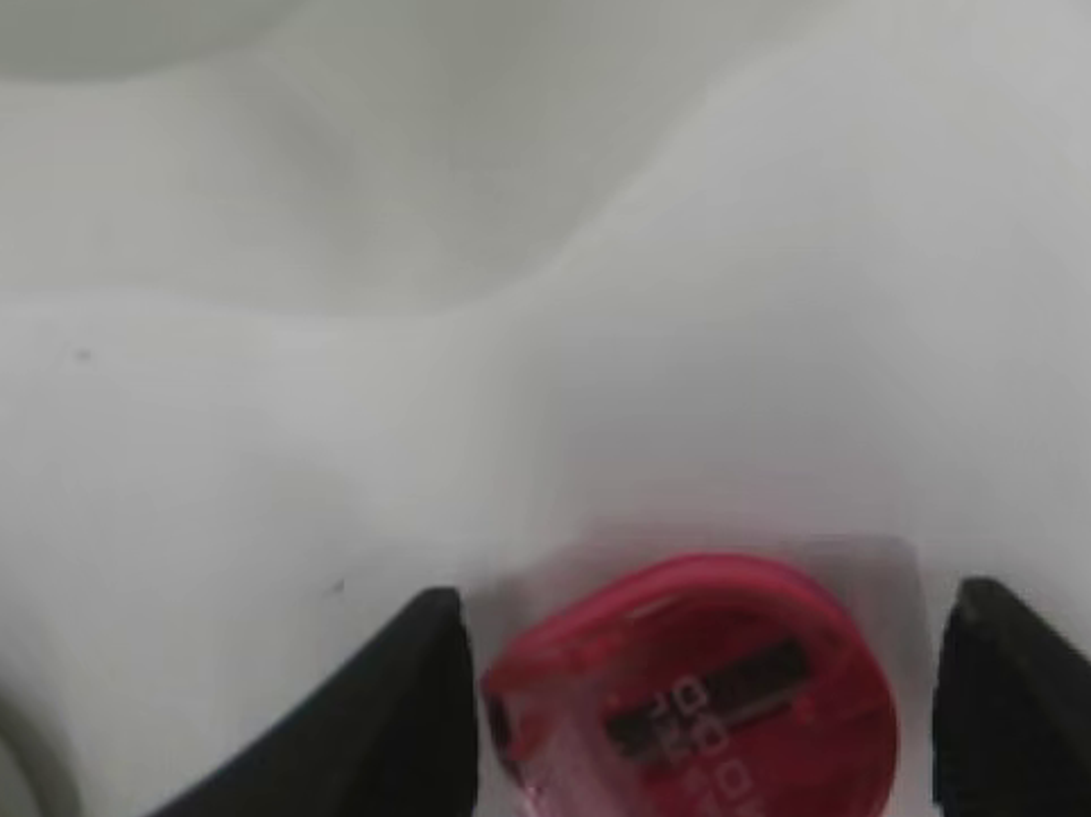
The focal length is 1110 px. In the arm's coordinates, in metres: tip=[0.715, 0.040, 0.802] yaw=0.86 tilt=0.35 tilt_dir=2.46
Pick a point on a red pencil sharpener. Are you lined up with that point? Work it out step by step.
Red pencil sharpener: at (689, 747)
Spot straight below the gripper: (699, 616)
Offset right in the picture ~ -0.002 m
Offset up in the picture ~ -0.011 m
Picture right, in the arm's axes = (cos(yaw), sin(yaw)) = (cos(0.86), sin(0.86)) = (0.652, 0.758)
Picture up, in the arm's axes = (-sin(yaw), cos(yaw)) = (-0.758, 0.652)
Move = offset right * picture right + offset up * picture up = -0.002 * (0.652, 0.758) + (-0.011) * (-0.758, 0.652) = (0.007, -0.009) m
Target = tip + move = (0.715, 0.040) + (0.007, -0.009) = (0.722, 0.031) m
Distance to move = sqrt(0.007**2 + (-0.009)**2) = 0.011 m
Lined up (within 0.02 m)? 0.011 < 0.02, so yes
